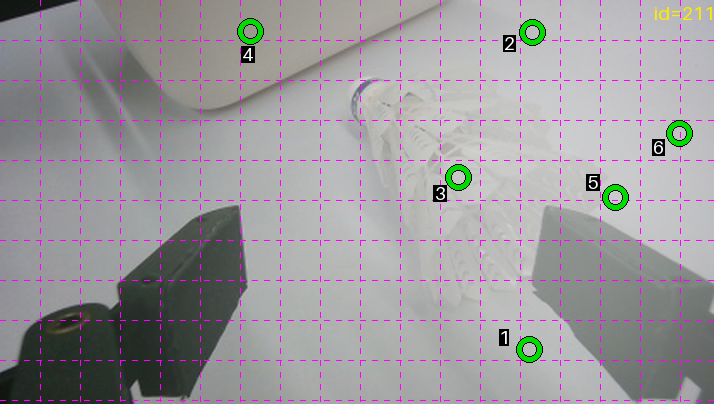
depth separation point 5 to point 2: 95mm
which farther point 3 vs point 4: point 4
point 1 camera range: 124mm
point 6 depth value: 181mm
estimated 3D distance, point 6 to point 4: 228mm
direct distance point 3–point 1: 72mm
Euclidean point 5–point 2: 151mm
